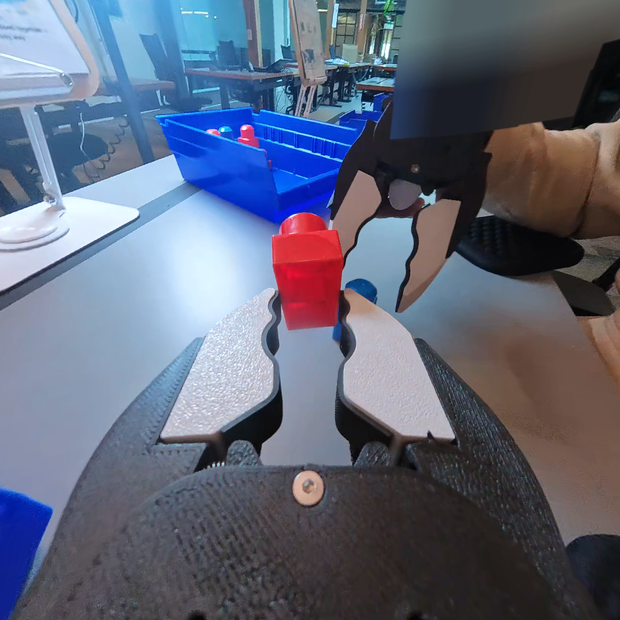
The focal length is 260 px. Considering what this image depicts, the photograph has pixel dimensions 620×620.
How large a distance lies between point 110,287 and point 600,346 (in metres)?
0.510

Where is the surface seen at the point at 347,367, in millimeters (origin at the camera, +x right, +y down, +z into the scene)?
(12, 18, 82)

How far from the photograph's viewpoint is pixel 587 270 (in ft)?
5.130

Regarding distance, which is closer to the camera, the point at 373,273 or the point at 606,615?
the point at 606,615

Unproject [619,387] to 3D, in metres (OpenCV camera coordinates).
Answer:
(0.270, 0.067, 0.227)

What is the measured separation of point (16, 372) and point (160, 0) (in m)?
6.511

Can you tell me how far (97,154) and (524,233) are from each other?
2.293 metres

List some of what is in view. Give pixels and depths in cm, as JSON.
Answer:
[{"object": "blue bin", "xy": [234, 174], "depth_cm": 39.6}, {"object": "grey table", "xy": [134, 302], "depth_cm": 27.0}, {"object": "red block", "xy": [307, 275], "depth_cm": 11.8}]

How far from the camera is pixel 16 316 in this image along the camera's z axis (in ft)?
0.816

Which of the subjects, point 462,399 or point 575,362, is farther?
point 575,362

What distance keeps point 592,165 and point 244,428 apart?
405mm

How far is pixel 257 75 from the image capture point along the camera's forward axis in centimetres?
259.0

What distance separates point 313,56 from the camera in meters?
0.986

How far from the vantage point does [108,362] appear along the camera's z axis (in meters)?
0.218

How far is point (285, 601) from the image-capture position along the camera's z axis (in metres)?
0.038

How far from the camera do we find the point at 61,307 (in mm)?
260

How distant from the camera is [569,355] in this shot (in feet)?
0.805

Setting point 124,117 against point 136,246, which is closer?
point 136,246
